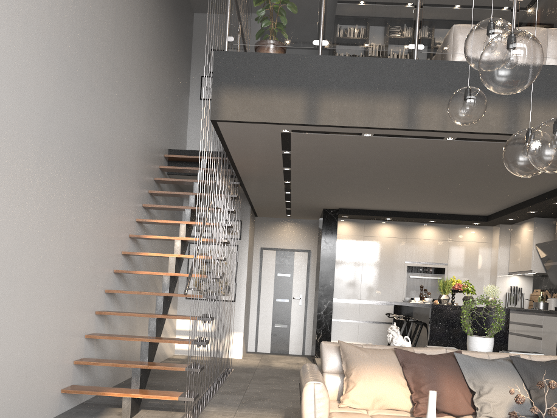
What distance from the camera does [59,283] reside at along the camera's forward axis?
14.6ft

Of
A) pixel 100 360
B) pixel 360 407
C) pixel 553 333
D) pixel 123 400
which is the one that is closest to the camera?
pixel 360 407

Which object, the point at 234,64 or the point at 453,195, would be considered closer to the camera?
the point at 234,64

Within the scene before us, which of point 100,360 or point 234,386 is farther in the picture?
point 234,386

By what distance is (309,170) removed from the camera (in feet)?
21.2

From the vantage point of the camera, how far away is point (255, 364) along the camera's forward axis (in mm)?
8306

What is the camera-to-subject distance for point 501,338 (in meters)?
5.97

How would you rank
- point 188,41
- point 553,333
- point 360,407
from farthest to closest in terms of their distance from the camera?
point 188,41 > point 553,333 > point 360,407

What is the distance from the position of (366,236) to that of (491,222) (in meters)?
2.04

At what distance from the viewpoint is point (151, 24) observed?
720 cm

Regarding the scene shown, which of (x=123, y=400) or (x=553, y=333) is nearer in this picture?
(x=123, y=400)

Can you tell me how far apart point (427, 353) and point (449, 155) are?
2.27m

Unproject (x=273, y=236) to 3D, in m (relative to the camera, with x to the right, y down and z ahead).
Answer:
(-0.09, 0.54, 10.47)

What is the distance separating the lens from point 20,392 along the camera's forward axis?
3.79 m

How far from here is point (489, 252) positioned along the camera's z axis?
30.4ft

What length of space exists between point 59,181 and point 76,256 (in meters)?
0.73

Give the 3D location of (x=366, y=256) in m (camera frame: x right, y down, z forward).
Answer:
(1.55, 0.83, 9.30)

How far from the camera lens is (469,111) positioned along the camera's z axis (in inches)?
107

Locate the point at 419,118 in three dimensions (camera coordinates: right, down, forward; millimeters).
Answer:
(1207, -761, 4764)

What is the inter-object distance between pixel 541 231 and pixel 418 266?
6.60ft

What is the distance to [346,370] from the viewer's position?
12.5ft

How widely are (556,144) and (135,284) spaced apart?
539 cm

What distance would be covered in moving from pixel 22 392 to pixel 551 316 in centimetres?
631
